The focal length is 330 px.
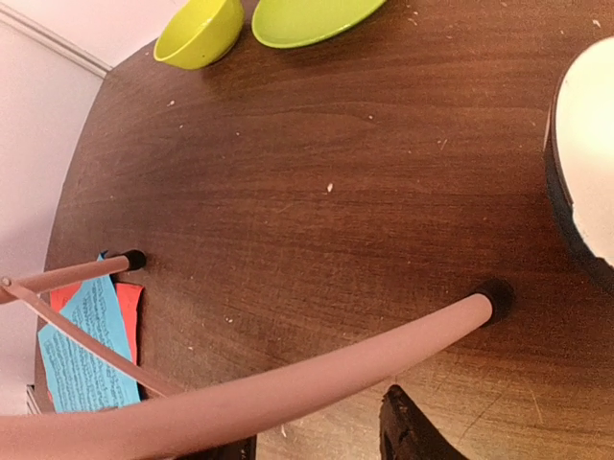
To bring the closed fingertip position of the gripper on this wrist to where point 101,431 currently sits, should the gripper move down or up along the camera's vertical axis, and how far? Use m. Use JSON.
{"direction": "up", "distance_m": 0.016}

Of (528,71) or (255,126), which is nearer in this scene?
(528,71)

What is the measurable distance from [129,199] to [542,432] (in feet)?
1.355

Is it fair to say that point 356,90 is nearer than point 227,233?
Yes

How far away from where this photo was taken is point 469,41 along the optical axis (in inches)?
6.92

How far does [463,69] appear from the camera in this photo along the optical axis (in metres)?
0.175

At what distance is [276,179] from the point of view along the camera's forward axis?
0.225 meters

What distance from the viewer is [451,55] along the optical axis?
181 millimetres

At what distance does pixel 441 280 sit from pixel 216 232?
166mm

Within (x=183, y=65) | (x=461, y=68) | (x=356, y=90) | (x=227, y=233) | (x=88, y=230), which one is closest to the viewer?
(x=461, y=68)

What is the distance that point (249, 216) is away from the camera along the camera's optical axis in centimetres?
22.9

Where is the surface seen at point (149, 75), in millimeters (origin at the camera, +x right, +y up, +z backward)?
(-242, 227, -407)

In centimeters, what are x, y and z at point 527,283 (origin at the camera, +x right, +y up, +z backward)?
(10.5, -2.7, -13.3)

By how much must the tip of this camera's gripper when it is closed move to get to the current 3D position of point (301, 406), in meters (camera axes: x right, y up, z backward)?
(-0.004, 0.012, 0.023)

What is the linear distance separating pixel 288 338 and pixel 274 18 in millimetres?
281

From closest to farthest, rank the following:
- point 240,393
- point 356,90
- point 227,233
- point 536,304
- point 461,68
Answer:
1. point 240,393
2. point 536,304
3. point 461,68
4. point 356,90
5. point 227,233

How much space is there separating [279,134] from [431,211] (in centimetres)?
12.7

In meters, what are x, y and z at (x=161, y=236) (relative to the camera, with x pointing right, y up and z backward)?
(-0.139, -0.008, -0.279)

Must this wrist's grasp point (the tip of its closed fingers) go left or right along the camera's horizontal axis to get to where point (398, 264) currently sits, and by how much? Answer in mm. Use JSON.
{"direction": "right", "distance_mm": 45}

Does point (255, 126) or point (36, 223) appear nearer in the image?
point (255, 126)

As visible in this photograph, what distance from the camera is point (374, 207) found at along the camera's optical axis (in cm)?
18.4

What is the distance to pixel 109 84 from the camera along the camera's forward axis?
0.513 metres

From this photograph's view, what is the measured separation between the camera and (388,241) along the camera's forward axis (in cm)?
17.5

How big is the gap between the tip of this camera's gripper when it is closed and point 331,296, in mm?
93

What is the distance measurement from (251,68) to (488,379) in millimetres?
302

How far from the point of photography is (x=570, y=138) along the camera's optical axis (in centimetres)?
8.6

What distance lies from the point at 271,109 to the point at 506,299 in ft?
0.696
